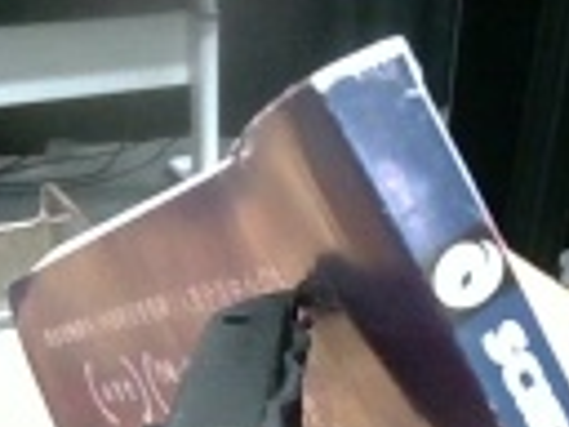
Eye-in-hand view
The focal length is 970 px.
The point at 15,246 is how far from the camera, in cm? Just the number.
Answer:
38.3
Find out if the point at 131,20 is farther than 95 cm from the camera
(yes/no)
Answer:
Yes.
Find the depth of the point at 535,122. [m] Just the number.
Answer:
1.538
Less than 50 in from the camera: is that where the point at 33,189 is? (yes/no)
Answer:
No.
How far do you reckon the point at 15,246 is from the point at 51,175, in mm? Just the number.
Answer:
1838
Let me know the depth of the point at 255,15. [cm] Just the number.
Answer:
233.3
